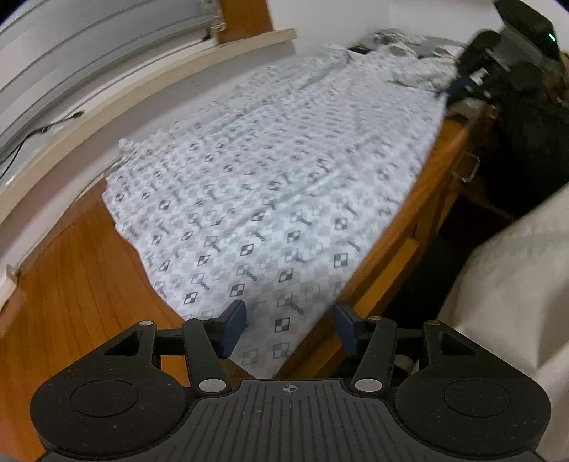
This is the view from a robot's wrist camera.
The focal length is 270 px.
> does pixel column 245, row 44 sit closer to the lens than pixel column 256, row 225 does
No
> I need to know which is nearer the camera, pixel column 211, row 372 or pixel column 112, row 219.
Pixel column 211, row 372
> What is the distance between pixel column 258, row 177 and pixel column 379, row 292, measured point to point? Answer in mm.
169 mm
